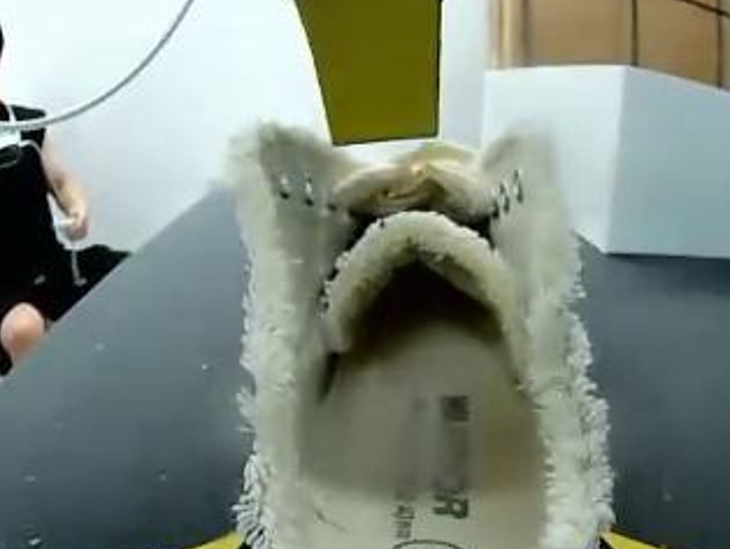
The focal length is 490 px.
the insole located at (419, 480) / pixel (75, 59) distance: 1.8 metres.
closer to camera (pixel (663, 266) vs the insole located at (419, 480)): The insole located at (419, 480).
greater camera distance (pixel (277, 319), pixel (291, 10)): Pixel (291, 10).
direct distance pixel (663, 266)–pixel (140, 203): 1.6 metres.
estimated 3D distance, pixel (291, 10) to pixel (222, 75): 0.3 metres.
